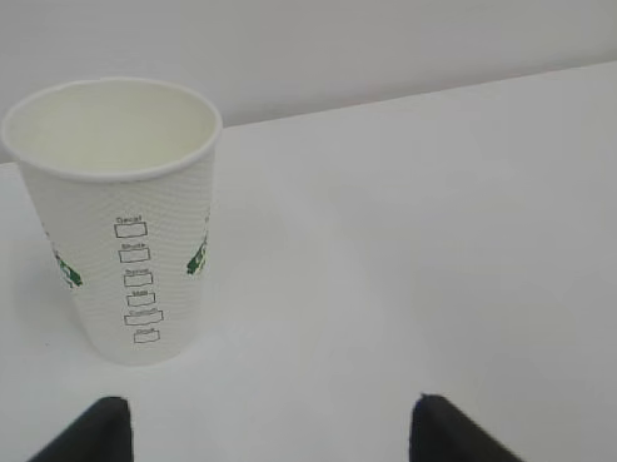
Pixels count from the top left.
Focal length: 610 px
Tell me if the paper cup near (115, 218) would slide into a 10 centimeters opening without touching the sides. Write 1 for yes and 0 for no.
1

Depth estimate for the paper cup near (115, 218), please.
9.2 inches.

